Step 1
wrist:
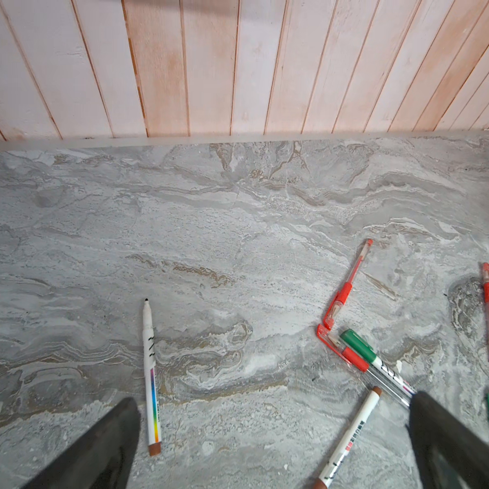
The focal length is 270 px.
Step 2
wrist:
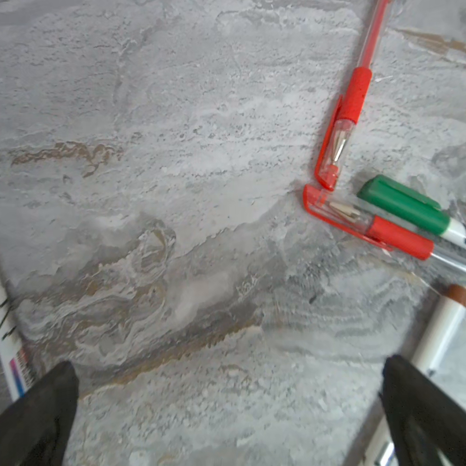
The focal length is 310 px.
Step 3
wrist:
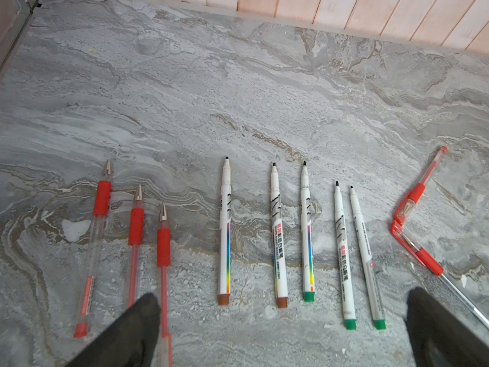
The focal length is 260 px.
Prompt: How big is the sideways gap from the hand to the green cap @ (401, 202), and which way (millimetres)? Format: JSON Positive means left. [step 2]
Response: {"left_mm": -87}

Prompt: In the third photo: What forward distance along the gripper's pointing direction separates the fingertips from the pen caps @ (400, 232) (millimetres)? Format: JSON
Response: {"value_mm": 163}

